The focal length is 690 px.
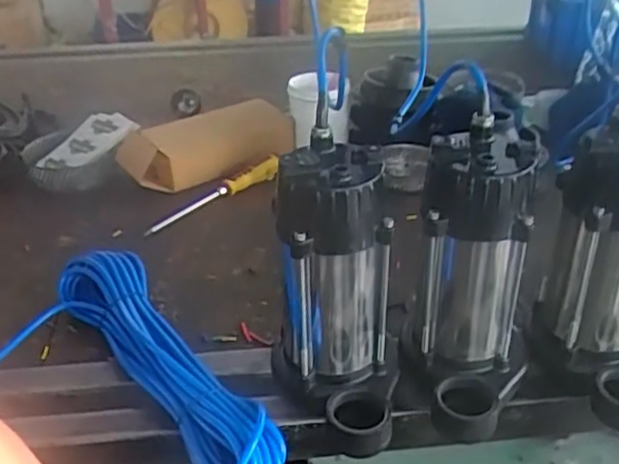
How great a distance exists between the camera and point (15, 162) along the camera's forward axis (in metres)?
0.996

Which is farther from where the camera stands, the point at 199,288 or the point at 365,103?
the point at 365,103

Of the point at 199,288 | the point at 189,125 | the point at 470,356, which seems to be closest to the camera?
the point at 470,356

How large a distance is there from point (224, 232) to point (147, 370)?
0.860ft

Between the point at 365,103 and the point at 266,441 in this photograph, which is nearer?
the point at 266,441

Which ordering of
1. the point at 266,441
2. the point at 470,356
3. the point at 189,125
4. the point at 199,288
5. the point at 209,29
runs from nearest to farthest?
the point at 266,441 < the point at 470,356 < the point at 199,288 < the point at 189,125 < the point at 209,29

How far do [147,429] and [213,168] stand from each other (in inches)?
19.41

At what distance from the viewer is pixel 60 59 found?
4.711 ft

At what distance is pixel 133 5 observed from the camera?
105.82 inches

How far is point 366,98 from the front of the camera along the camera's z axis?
1027mm

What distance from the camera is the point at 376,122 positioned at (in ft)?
3.326

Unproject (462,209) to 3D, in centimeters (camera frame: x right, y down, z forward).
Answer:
(12.3, -1.8, 55.6)

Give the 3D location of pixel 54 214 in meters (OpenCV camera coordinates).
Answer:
(-0.345, -0.023, 0.932)

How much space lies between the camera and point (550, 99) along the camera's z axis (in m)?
1.115

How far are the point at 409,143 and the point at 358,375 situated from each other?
488 mm

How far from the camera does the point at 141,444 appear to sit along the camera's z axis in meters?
0.622

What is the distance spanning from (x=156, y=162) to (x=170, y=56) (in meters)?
0.541

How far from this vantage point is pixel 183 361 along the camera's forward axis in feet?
2.059

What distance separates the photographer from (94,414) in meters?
0.638

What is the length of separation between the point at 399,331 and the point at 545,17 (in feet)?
2.999

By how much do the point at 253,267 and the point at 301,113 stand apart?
0.332m

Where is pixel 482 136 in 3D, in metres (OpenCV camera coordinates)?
(0.148, -0.082, 0.590)

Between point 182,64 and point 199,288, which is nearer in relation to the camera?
point 199,288
